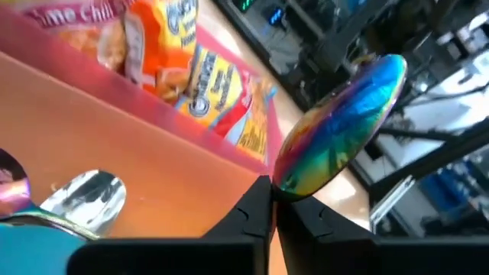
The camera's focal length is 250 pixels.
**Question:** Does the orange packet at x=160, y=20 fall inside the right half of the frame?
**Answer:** No

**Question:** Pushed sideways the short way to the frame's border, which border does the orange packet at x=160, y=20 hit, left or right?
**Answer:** Left

